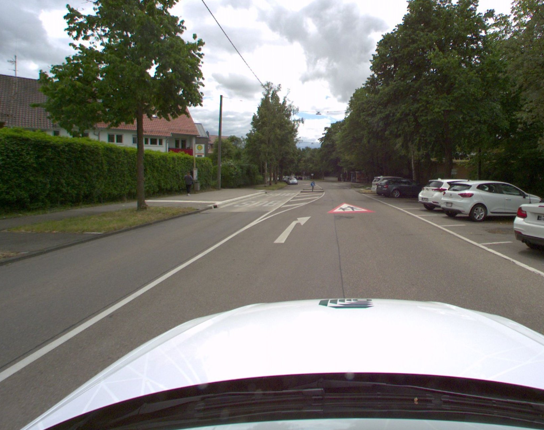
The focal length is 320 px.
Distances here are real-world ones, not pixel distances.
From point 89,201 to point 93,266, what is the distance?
11764 millimetres

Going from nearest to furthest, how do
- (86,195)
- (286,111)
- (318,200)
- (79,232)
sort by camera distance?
(79,232), (86,195), (318,200), (286,111)

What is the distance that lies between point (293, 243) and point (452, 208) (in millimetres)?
6697

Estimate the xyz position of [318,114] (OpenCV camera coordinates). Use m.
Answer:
(4.64, -9.59, 30.24)

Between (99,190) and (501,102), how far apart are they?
24.3 metres

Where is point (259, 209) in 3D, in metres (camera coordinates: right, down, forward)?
(-0.44, -0.31, 16.24)

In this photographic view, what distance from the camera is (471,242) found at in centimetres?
681

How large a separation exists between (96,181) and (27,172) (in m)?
3.46

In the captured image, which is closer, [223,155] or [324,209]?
[324,209]

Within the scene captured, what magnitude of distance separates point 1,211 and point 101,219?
3.80 meters

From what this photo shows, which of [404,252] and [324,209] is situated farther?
[324,209]

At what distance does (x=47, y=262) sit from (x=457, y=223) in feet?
34.3

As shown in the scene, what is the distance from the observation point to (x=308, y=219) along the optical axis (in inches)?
467

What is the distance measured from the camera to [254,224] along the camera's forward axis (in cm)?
1103

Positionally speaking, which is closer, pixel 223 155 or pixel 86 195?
pixel 86 195

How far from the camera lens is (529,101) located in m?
9.93

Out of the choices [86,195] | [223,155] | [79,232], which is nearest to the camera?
[79,232]

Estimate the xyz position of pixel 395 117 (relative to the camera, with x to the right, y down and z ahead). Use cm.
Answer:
(788, -606, 1889)

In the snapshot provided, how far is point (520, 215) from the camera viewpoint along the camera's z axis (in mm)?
5826

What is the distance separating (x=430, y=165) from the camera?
4755 centimetres

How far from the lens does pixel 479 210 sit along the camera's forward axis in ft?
32.9

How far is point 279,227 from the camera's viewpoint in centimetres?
1012

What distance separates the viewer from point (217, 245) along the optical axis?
313 inches
